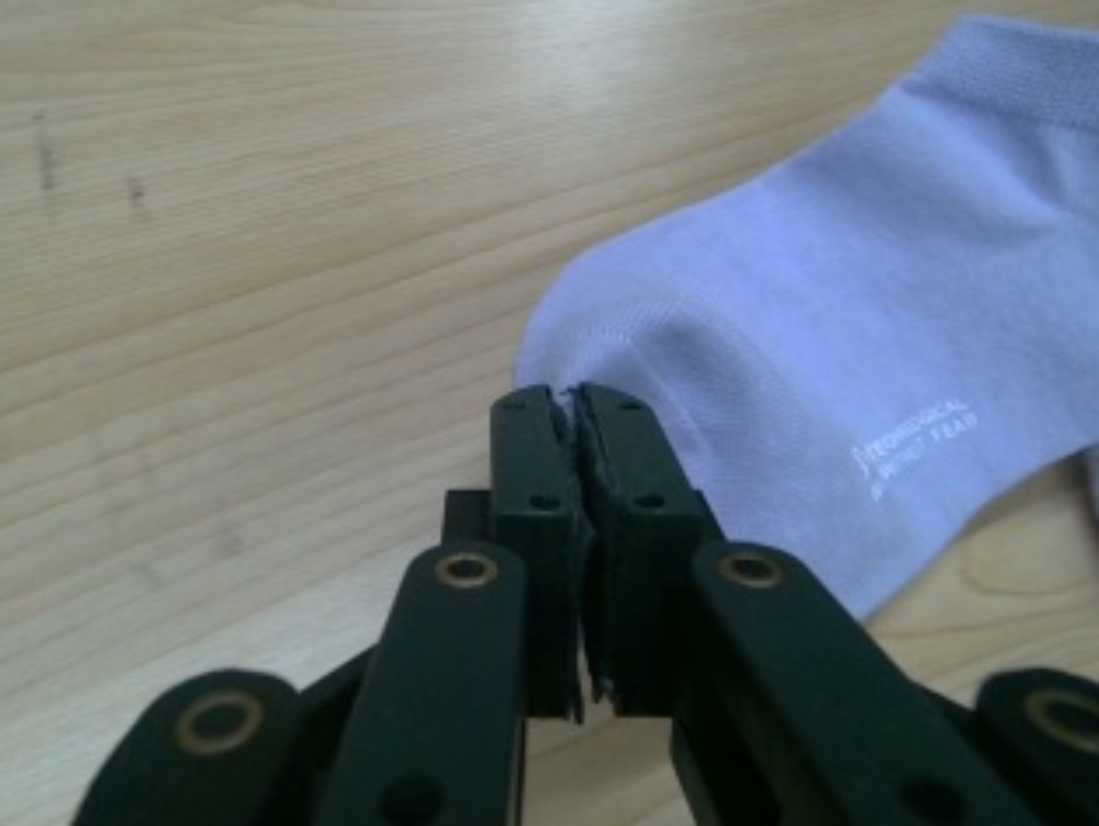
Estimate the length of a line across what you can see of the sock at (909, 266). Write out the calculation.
Physical size ≈ 8.3 cm
Endpoints: (830, 138), (1035, 468)
Size in the image = √((1035 - 830)² + (468 - 138)²) = 388 px
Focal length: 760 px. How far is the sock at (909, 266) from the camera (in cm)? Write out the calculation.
Distance from the camera = focal length · physical size / size in the image = 760 · 8.3 / 388 = 16.3 cm
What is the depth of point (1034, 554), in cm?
17.0
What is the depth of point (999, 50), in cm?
13.8
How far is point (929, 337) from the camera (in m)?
0.16
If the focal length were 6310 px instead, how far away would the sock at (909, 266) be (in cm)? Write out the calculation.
Distance from the camera = focal length · physical size / size in the image = 6310 · 8.3 / 388 = 135.0 cm
